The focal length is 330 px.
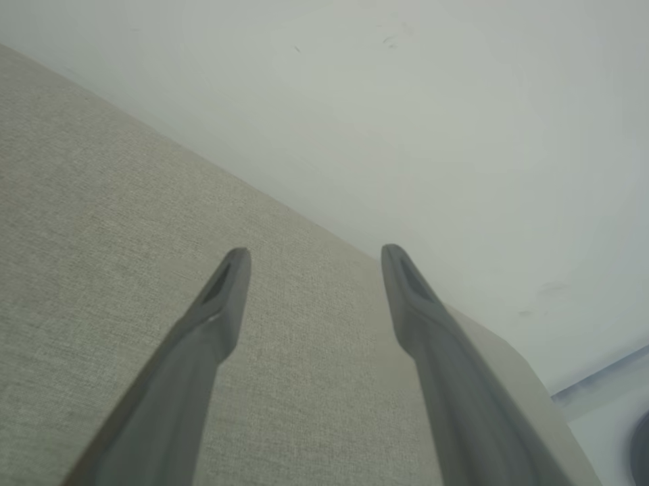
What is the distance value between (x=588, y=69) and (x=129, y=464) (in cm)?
75.8

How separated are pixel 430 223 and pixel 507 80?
0.960 ft

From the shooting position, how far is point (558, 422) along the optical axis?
0.55 meters

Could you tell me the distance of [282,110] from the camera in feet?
1.79

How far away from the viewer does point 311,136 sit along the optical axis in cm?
57.2

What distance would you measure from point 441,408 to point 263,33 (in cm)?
55.1

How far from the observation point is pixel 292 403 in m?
0.24

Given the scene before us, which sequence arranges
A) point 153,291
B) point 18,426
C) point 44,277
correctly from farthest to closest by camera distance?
point 153,291, point 44,277, point 18,426

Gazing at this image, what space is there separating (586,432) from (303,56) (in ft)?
4.57

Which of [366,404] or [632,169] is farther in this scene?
[632,169]

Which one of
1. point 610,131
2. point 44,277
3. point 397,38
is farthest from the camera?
point 610,131

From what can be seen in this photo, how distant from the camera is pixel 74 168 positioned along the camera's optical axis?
0.27 metres

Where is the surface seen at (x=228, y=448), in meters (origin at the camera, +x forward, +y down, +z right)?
(0.195, 0.120, -0.056)

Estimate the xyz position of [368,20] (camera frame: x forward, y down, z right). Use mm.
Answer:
(477, -333, 65)

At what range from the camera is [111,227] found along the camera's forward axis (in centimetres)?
24.7

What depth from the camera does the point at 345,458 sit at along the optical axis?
238 mm

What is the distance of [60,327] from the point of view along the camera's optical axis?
0.597 ft

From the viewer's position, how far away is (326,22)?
0.48 metres

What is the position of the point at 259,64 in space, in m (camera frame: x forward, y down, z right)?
(0.503, -0.277, -0.102)

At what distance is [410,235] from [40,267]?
0.62 meters

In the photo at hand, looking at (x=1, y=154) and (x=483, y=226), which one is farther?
(x=483, y=226)

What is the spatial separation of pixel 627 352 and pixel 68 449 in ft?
4.75

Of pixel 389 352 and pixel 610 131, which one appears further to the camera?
pixel 610 131
